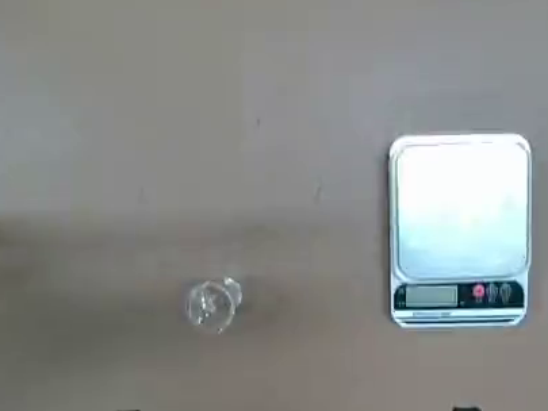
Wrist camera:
Operator: distance between the surface at (x=332, y=58) and the white electronic scale @ (x=460, y=231)?
Robot: 8.9 inches.
Operator: is the white electronic scale @ (x=460, y=231) more distant from the lens than the surface at (x=145, y=388)
Yes or no?
Robot: No.
Operator: Camera-to-surface at (x=219, y=93) range?
Robot: 22.5 inches.
